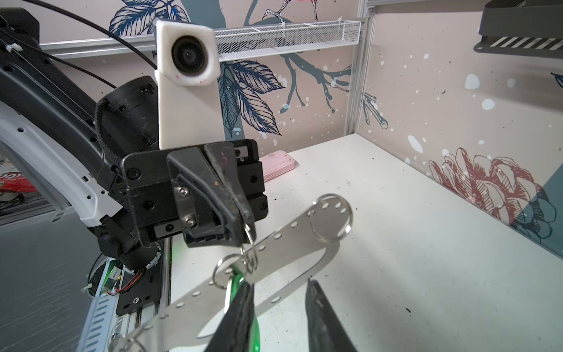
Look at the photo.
### Which is more close to camera, the surface at x=496, y=166 or the surface at x=190, y=213?
the surface at x=190, y=213

### What is the distance between the surface at x=454, y=154 and the surface at x=511, y=347, measured point to point? A rough figure will do. Write numbers in words.
forty-one centimetres

### Need the farther of the surface at x=188, y=65 and the surface at x=454, y=154 from the camera.
the surface at x=454, y=154

### Find the depth of the surface at x=511, y=347. A rough figure will do. Write numbers in words.
thirty centimetres

### How far off is the surface at x=496, y=166 from the surface at x=188, y=65? A rough figure will do. Write numbers in words.
sixty-seven centimetres

### Q: distance between the surface at x=190, y=213 and the surface at x=330, y=34? A rough figure will do. Write numbers in words.
sixty-eight centimetres

